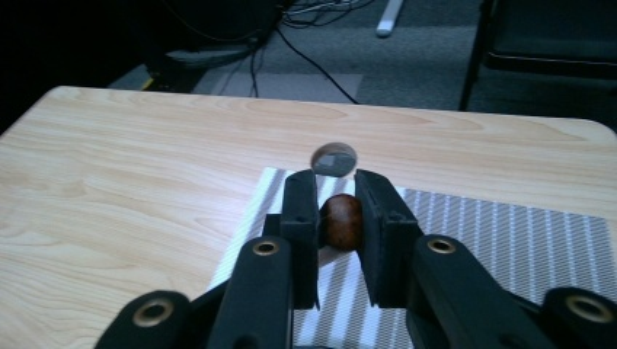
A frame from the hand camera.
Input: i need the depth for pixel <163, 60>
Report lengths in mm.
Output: 1540 mm
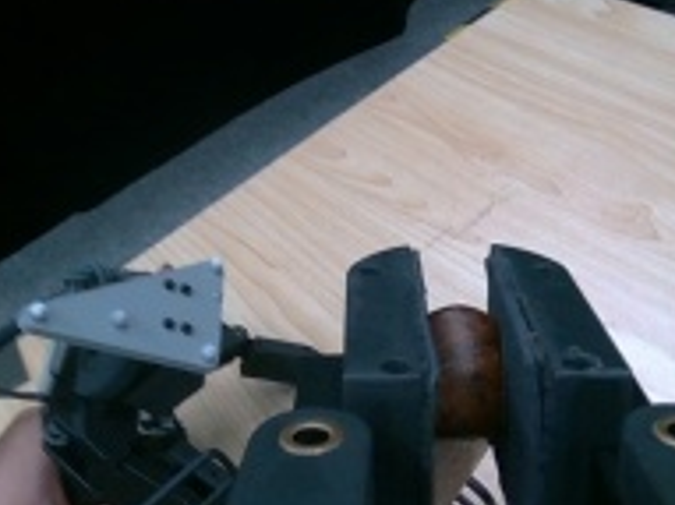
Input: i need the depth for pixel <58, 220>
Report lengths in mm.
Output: 1524 mm
